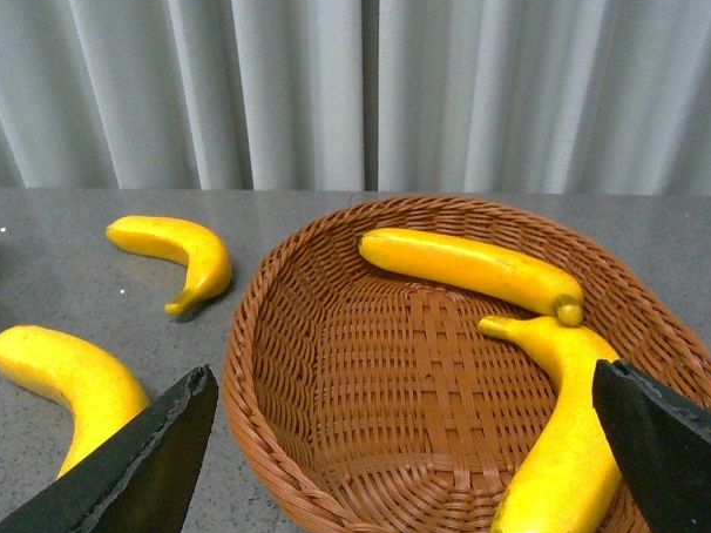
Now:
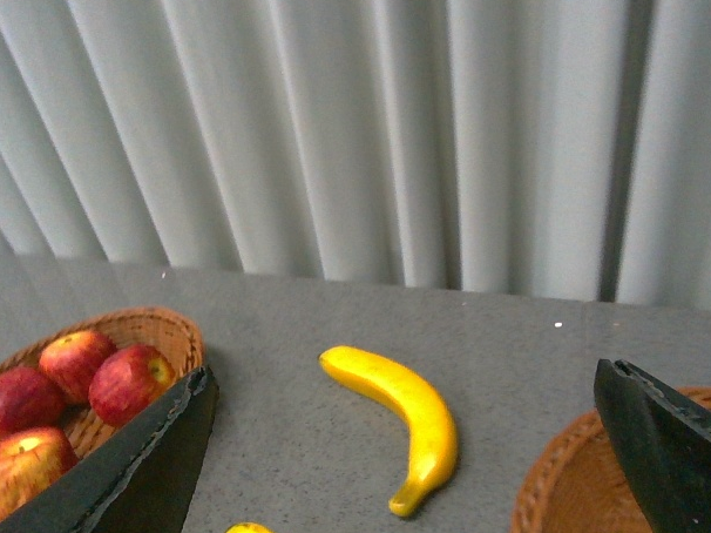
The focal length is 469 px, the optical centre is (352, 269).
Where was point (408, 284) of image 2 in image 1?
[204, 188]
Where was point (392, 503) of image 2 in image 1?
[167, 305]
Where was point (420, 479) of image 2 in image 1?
[195, 286]
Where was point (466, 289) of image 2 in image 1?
[256, 188]
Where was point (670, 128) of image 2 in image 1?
[400, 37]
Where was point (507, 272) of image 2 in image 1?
[291, 173]
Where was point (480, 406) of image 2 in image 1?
[257, 254]
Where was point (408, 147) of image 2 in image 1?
[193, 44]
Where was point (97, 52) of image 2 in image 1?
out of view
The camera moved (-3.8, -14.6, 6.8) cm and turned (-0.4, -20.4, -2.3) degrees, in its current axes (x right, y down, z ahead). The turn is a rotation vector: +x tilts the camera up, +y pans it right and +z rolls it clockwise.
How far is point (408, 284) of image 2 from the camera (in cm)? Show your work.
Match in image 1: (204, 188)
Lens distortion: small
With the camera's turn undone = (204, 188) rotated by (0.4, 20.4, 2.3) degrees = (379, 186)
Parallax in y = 186 - 284 = -98 px
Pixels from centre = 186 - 269 = -83 px
Depth = (focal length * move down - pixels from centre * move ahead) / parallax = (469 * (-14.6) - (-83) * 6.8) / (-98) = (-6847.4 - (-564.4)) / (-98) = -6283 / (-98) = 64.1 cm
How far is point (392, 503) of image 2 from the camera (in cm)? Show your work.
Match in image 1: (167, 305)
Lens distortion: small
With the camera's turn undone = (167, 305) rotated by (0.4, 20.4, 2.3) degrees = (342, 296)
Parallax in y = 296 - 503 = -207 px
Pixels from centre = 296 - 269 = 27 px
Depth = (focal length * move down - pixels from centre * move ahead) / parallax = (469 * (-14.6) - 27 * 6.8) / (-207) = (-6847.4 - 183.6) / (-207) = -7031 / (-207) = 34.0 cm
